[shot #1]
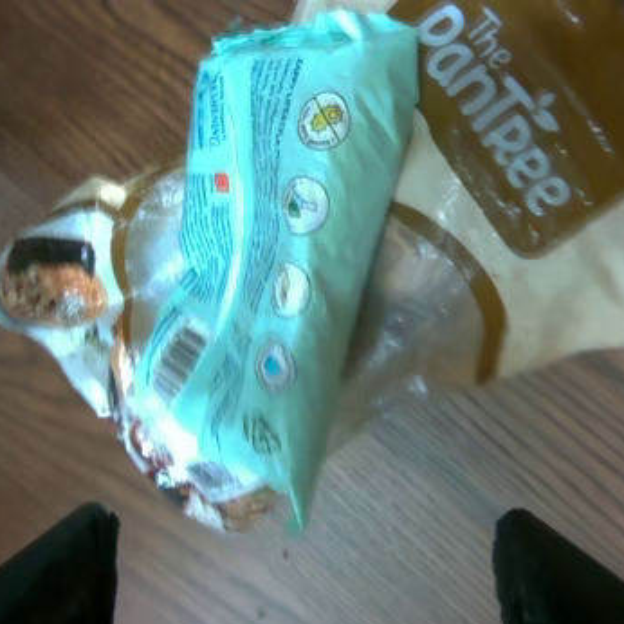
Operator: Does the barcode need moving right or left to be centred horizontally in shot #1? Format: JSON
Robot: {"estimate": "right"}
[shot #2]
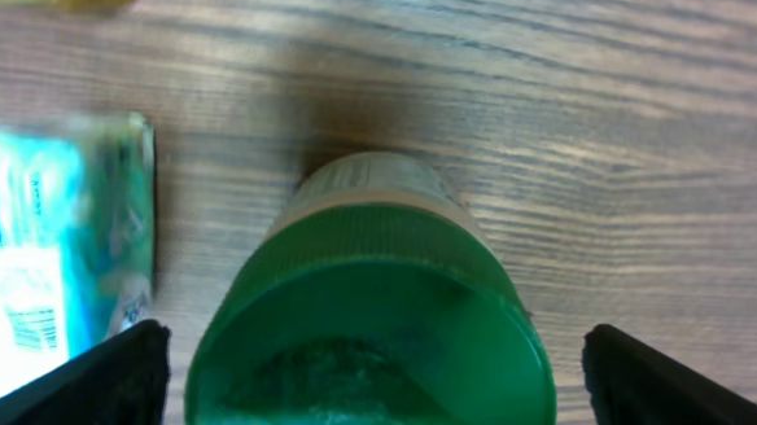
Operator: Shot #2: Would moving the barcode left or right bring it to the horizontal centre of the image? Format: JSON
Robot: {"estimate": "right"}
